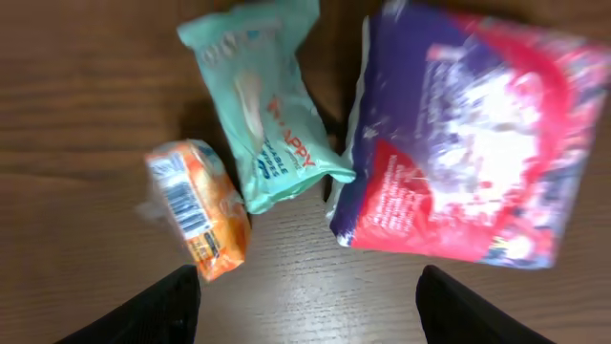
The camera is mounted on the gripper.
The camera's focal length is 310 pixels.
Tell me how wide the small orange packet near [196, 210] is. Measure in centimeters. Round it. 4 cm.
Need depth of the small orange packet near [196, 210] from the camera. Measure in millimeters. 165 mm.
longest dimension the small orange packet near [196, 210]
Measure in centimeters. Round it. 8 cm.
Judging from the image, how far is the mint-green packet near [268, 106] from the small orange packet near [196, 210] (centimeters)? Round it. 7 cm.
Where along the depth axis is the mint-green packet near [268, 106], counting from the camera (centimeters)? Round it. 17 cm.
